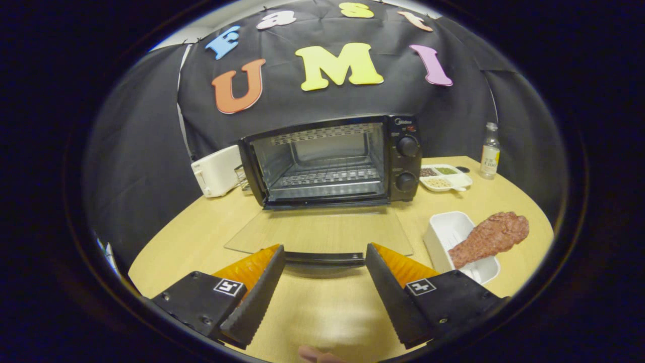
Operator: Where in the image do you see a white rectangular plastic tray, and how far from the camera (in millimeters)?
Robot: (446, 227), 205 mm
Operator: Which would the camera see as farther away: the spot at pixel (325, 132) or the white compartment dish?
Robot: the white compartment dish
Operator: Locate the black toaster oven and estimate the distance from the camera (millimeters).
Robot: (332, 160), 521 mm
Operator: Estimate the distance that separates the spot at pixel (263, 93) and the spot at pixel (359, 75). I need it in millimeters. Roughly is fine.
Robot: 444 mm
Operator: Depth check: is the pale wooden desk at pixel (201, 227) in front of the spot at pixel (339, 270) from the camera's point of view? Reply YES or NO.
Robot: NO
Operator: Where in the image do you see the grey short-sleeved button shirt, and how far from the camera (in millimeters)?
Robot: There isn't a grey short-sleeved button shirt in this view.
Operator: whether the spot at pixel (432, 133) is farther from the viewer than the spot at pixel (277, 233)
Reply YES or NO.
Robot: YES
